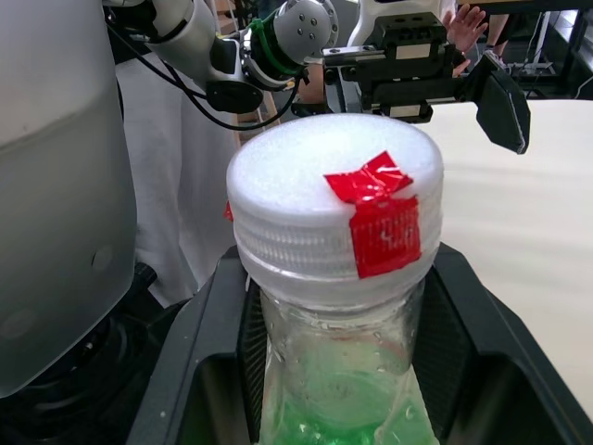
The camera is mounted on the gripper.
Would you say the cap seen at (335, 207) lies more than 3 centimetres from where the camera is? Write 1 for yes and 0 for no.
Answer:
1
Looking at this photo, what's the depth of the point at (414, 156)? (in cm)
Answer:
around 6.2 centimetres
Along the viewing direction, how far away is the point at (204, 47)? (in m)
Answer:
around 0.364 metres
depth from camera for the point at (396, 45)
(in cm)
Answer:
around 18.5 centimetres
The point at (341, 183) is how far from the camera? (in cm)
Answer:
around 5.8 centimetres
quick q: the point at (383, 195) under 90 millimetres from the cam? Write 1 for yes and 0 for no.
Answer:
1
